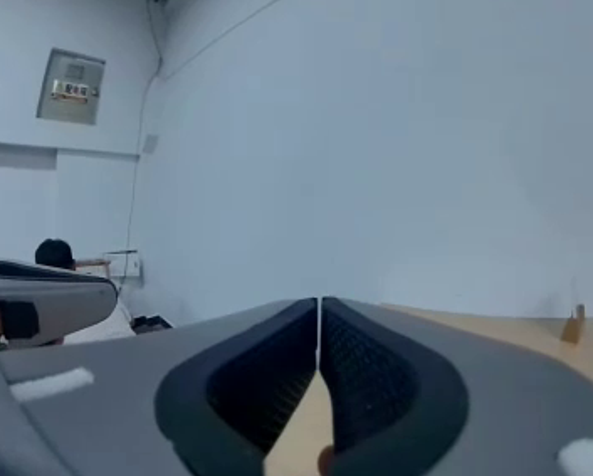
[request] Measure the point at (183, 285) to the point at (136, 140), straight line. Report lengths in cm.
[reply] Looks like 114.7 centimeters.
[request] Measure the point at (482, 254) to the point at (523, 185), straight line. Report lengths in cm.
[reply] Looks like 20.9 centimeters.
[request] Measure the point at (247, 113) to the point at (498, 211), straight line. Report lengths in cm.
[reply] Looks like 105.5 centimeters.
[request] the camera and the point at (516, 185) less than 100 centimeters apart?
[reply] Yes
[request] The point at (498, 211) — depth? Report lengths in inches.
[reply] It's roughly 21.2 inches from the lens.
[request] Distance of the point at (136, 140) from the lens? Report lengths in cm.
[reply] The depth is 172.1 centimeters.
